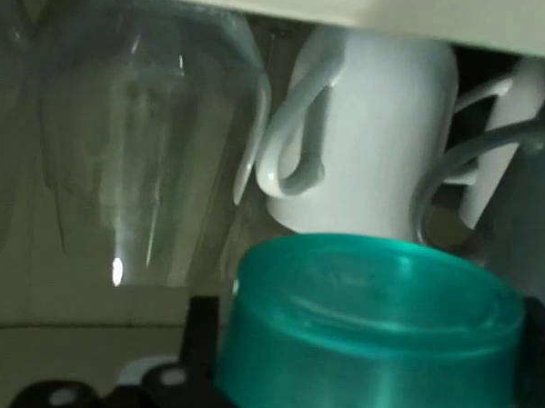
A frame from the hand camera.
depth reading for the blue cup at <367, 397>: 5.3in
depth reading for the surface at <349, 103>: 11.8in
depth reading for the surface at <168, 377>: 4.6in
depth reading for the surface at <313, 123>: 12.0in
